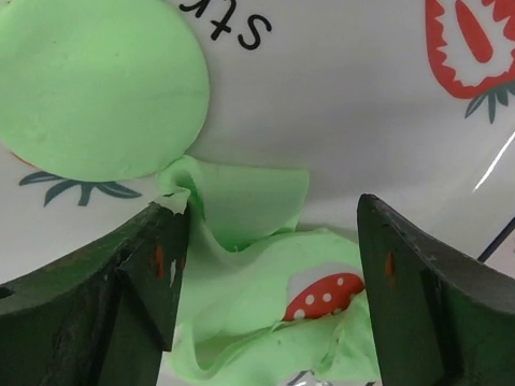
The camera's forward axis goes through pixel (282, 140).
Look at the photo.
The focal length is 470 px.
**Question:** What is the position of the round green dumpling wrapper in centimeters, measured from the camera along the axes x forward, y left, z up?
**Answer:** (13.3, 5.5, 1.9)

